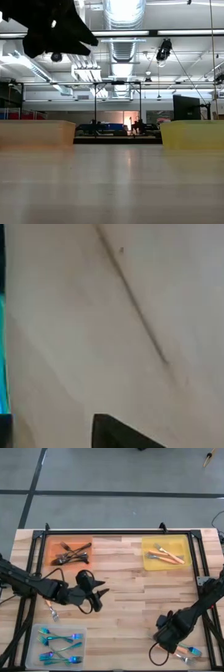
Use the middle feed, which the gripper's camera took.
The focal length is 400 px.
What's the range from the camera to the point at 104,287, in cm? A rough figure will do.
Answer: 14 cm
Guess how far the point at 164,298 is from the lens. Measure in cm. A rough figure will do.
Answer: 15 cm
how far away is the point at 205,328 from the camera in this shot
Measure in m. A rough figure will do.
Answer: 0.16 m
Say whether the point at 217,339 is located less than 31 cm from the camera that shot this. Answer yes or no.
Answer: yes
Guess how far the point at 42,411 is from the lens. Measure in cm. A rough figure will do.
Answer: 16 cm
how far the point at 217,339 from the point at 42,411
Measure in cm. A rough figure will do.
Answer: 7 cm
